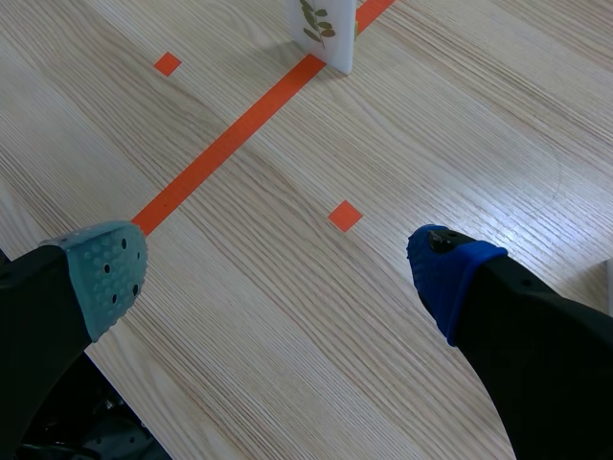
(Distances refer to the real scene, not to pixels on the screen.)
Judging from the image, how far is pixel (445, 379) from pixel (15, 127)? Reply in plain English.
It's about 0.419 meters.
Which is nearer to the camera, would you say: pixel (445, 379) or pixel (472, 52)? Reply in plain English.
Pixel (445, 379) is closest.
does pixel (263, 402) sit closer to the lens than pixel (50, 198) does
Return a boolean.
True
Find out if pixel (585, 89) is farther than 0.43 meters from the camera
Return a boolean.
False
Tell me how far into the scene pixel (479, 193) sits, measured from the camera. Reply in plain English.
Approximately 0.298 meters.
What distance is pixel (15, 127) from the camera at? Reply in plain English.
It's roughly 0.333 meters from the lens.
